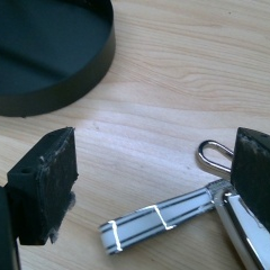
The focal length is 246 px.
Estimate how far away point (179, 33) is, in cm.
23.7
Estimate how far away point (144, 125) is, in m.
0.190
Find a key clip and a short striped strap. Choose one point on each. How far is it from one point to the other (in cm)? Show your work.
Key clip: pixel (227, 225), depth ~ 14.0 cm
Short striped strap: pixel (152, 221), depth ~ 14.1 cm
Difference across the image ~ 4.3 cm
Depth difference = 14.1 - 14.0 = 0.1 cm
Total distance = sqrt(difference across the image**2 + depth difference**2) = sqrt(4.3**2 + 0.1**2) = 4.3 cm
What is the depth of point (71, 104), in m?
0.200
